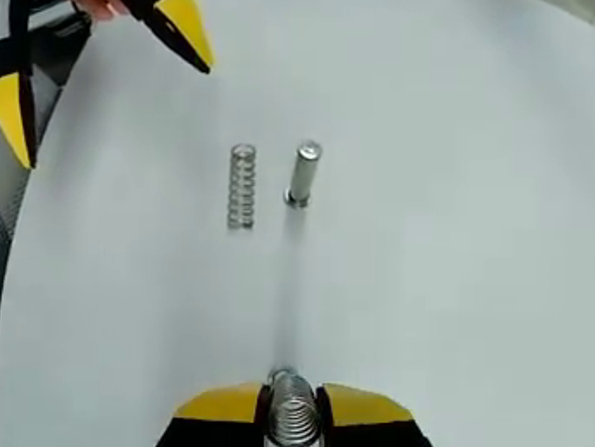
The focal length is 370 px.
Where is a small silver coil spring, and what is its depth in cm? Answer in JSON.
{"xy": [242, 206], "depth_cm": 22.5}
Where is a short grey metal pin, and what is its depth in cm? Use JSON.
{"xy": [307, 154], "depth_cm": 18.4}
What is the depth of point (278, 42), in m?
0.285
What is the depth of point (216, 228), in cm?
21.9
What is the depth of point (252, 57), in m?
0.276
